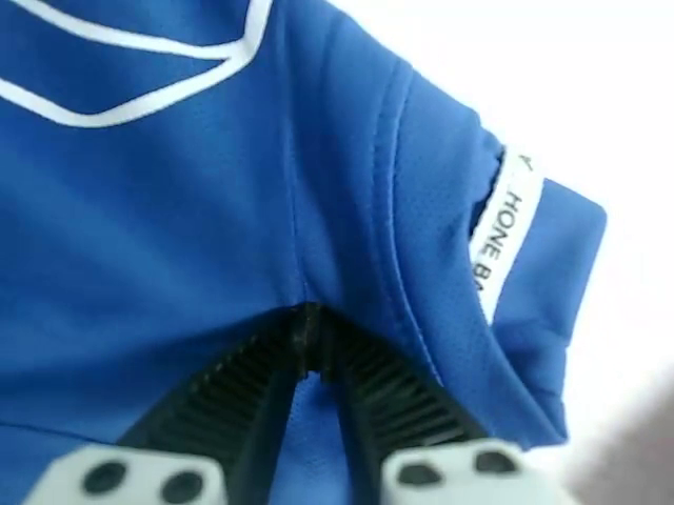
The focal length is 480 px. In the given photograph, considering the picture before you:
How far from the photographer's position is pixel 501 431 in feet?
0.398

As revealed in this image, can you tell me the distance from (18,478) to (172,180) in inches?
3.42

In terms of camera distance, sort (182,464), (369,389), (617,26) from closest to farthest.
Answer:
1. (182,464)
2. (369,389)
3. (617,26)

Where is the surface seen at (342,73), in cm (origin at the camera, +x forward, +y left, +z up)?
(10.4, -0.2, 3.8)

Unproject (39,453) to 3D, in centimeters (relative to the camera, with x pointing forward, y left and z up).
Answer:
(12.2, 7.5, -5.3)

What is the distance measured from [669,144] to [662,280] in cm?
3.6

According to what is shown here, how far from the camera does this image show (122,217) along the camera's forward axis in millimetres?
116

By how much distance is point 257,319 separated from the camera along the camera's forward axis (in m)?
0.124

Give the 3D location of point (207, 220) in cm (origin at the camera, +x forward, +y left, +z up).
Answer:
(11.7, 3.0, 0.6)

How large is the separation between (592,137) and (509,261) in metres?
0.038

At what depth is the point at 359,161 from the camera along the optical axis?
108 millimetres

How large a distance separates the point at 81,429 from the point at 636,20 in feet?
0.569

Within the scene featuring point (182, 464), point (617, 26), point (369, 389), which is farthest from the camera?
point (617, 26)

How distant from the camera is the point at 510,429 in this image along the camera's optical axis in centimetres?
12.1

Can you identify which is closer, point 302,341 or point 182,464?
point 182,464

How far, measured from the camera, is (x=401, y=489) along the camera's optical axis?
7.0 centimetres

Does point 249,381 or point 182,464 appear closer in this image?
point 182,464

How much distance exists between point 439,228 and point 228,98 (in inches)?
2.24

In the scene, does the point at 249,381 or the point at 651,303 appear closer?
the point at 249,381

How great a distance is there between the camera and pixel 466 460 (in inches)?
2.95

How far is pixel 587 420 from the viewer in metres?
0.134

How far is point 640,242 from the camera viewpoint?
127mm

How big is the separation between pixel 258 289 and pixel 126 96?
0.179ft
